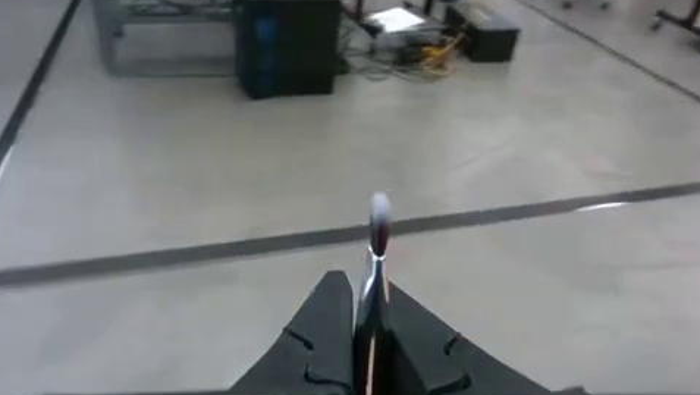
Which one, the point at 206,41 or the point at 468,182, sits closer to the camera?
the point at 468,182

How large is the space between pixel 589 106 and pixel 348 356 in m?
2.87

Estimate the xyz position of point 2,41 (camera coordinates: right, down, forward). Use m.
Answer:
(-1.971, -0.884, 2.576)

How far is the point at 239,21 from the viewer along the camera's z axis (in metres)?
2.14

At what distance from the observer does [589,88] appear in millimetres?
2796

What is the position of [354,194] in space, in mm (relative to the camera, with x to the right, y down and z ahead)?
(14, -10, 1785)

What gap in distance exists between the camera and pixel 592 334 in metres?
1.40

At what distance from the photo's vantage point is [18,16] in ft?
9.47

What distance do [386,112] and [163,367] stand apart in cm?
157.7

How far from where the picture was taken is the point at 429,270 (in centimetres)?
152.4

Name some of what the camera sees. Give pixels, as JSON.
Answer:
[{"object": "thin brush", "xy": [377, 231]}]

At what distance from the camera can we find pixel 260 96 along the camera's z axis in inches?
90.66

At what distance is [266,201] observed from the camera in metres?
1.70

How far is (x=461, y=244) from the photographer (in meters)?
1.64

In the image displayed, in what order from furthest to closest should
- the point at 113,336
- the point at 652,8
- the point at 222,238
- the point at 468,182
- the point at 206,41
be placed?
the point at 652,8 > the point at 206,41 > the point at 468,182 > the point at 222,238 > the point at 113,336

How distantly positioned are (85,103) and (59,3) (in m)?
1.52

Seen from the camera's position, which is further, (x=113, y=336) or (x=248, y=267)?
(x=248, y=267)

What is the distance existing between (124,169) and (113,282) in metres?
0.58
